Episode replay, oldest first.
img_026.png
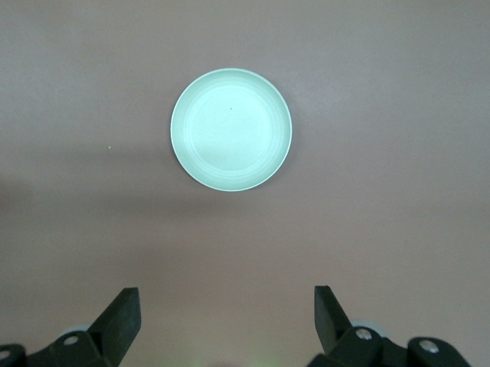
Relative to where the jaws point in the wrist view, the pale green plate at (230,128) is 119 millimetres up.
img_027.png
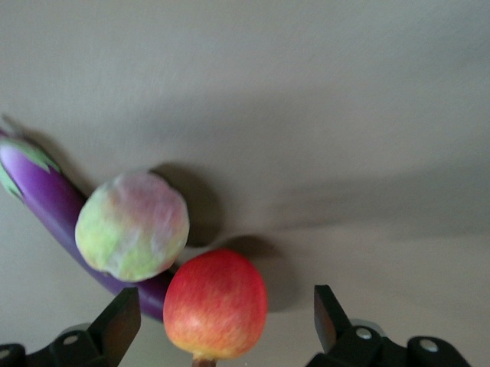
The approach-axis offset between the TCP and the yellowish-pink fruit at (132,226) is 23 millimetres.
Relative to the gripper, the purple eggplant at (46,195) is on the left.
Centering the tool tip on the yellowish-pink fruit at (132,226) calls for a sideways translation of 59 millimetres left.
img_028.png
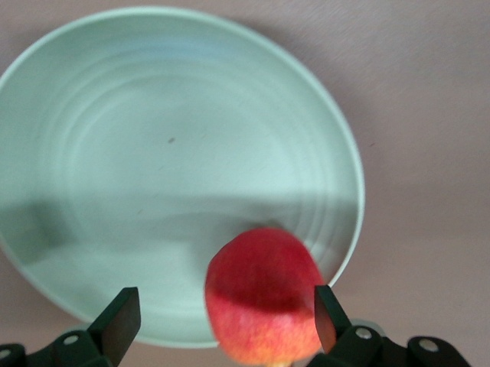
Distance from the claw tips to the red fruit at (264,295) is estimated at 21 millimetres.
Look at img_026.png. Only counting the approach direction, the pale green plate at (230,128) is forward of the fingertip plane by 421 millimetres.
